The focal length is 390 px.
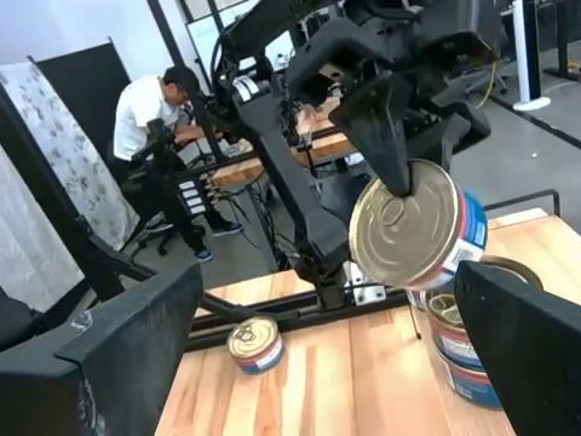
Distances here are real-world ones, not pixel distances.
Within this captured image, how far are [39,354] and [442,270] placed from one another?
0.702 feet

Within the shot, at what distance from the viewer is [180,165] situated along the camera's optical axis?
1.886 m

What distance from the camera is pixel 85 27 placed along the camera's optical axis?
3.650 m

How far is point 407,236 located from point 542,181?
2.629 m

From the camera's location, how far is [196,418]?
0.576 metres

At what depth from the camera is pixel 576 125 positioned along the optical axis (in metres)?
2.898

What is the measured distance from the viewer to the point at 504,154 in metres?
2.892

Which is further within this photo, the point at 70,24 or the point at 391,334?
the point at 70,24

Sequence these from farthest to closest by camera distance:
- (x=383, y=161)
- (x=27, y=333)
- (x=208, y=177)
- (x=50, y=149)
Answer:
(x=50, y=149)
(x=208, y=177)
(x=27, y=333)
(x=383, y=161)

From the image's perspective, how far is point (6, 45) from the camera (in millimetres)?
3365

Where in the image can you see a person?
[139,115]

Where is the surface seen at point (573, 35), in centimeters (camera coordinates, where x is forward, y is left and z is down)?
(440.5, -325.2, -209.4)

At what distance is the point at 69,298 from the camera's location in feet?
9.543

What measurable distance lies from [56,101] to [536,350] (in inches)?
158.59

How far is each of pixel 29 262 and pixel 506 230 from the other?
2963 millimetres

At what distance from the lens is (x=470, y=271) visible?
0.328 feet

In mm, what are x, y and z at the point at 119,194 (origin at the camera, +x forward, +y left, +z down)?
(3799, 1645, -228)

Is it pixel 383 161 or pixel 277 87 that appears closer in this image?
pixel 383 161
